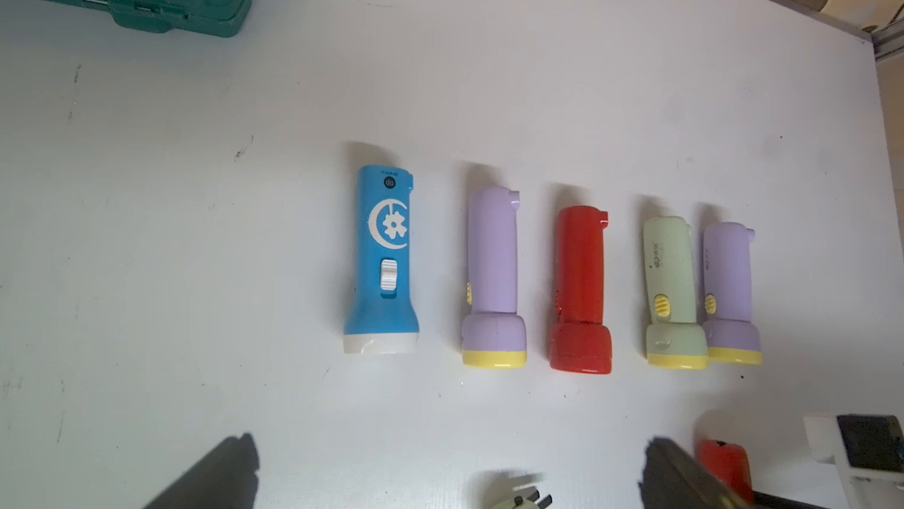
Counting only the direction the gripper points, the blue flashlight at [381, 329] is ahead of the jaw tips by 12.4cm.
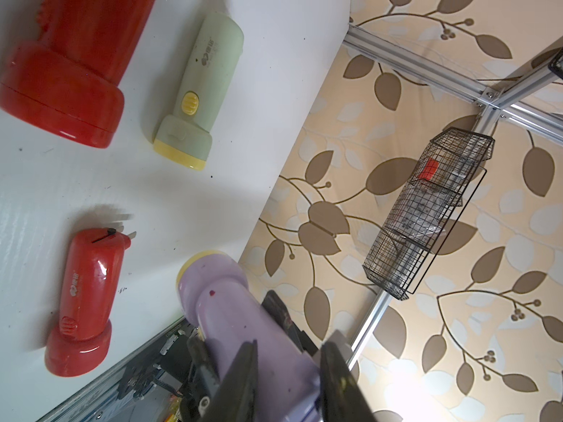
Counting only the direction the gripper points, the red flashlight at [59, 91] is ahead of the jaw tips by 6.5cm.
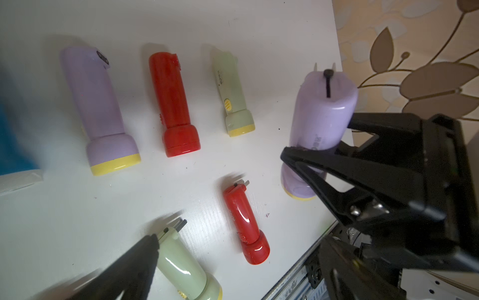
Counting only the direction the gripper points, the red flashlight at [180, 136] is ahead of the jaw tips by 13.0cm.
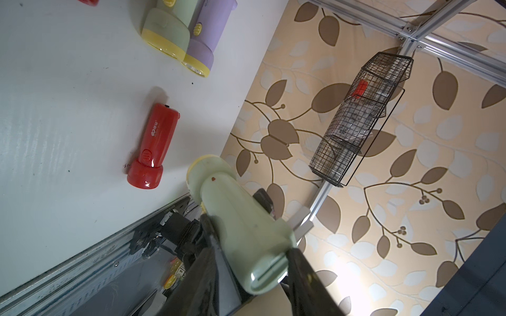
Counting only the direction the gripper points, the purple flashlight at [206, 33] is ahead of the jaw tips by 23.5cm.
